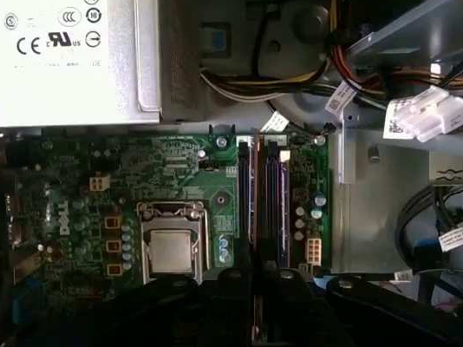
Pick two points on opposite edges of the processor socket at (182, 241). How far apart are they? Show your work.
Physical size ≈ 4.9 cm
Edges: (142, 243), (207, 240)
Apparent size = √((207 − 142)² + (243 − 240)²) = 65 px
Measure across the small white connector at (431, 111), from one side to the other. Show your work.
Physical size ≈ 1.9 cm
Edges: (422, 92), (441, 133)
Apparent size = √((441 − 422)² + (133 − 92)²) = 45 px
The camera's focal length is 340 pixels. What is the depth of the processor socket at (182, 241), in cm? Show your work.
Distance from the camera = focal length × physical size / apparent size = 340 × 4.9 / 65 = 25.6 cm
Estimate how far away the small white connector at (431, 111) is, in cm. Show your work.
Distance from the camera = focal length × physical size / apparent size = 340 × 1.9 / 45 = 14.4 cm
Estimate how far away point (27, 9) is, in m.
0.110
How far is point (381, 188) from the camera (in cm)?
27.1
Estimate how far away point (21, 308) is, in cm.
24.4
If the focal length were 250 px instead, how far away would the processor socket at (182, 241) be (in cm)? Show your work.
Distance from the camera = focal length × physical size / apparent size = 250 × 4.9 / 65 = 18.8 cm
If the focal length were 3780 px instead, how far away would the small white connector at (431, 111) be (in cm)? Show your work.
Distance from the camera = focal length × physical size / apparent size = 3780 × 1.9 / 45 = 159.6 cm
